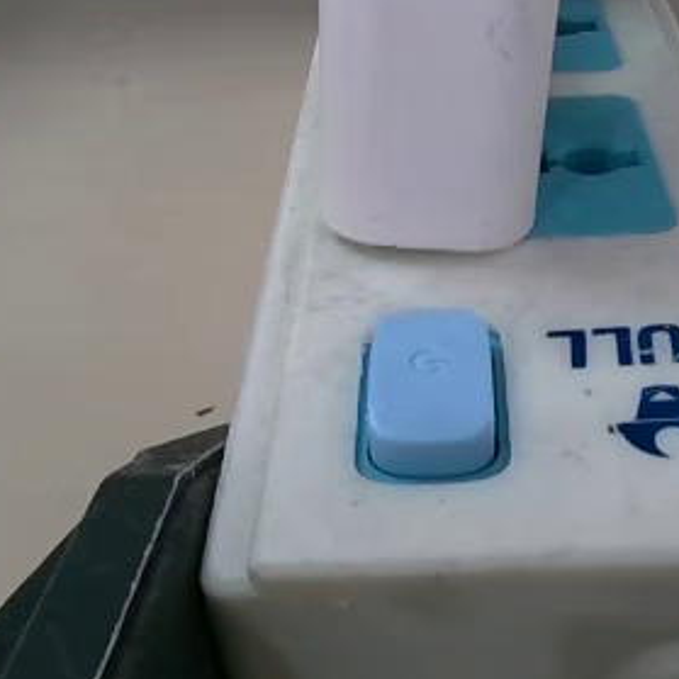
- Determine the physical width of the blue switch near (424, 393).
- Approx. 12 mm.
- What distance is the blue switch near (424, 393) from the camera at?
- Approx. 78 mm.
